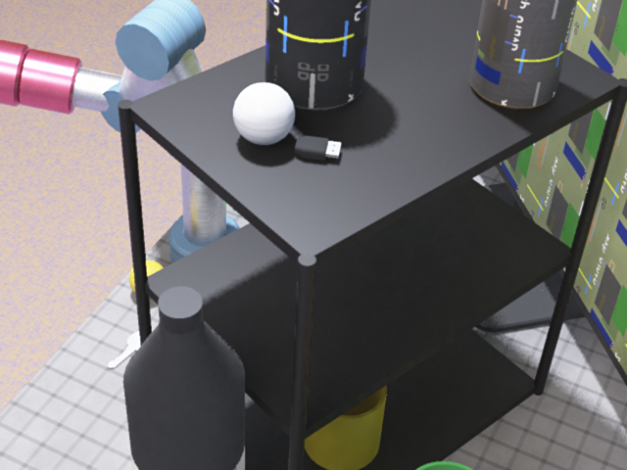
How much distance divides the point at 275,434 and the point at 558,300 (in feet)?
0.95

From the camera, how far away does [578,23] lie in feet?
3.34

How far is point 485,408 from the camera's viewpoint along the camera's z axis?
3.548 ft

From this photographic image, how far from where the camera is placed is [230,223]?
48.23 inches

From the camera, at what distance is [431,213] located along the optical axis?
1.01 metres

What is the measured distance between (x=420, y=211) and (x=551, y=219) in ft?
0.62

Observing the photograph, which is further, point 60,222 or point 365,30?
point 60,222

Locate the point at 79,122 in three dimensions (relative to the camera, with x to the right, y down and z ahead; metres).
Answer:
(-0.610, -0.293, 2.915)

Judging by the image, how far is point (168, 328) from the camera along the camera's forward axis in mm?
755

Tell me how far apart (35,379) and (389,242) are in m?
0.38

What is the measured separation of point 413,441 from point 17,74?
609 millimetres

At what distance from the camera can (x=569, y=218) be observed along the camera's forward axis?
1.09 metres

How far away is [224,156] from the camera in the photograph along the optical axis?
774 millimetres

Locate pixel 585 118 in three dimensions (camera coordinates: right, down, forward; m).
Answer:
(0.251, -0.107, 1.032)

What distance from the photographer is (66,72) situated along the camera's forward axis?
127.2 centimetres

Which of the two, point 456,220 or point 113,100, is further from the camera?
point 113,100

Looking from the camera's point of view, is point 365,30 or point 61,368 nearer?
point 365,30
